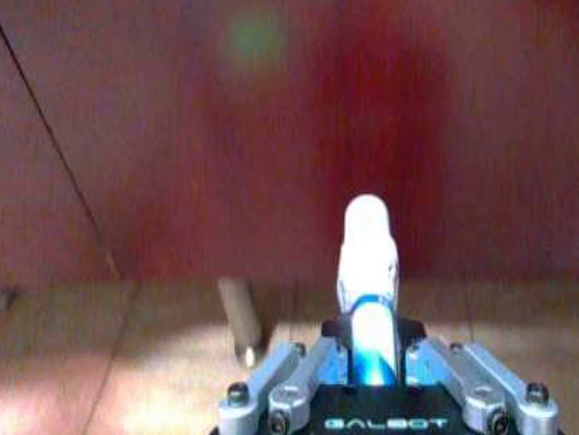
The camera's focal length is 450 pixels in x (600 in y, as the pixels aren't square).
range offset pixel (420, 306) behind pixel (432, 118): 0.329 metres
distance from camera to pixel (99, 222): 0.555 metres
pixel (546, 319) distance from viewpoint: 0.676 metres
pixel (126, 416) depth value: 0.734 metres
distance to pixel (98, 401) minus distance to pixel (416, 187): 0.308 metres
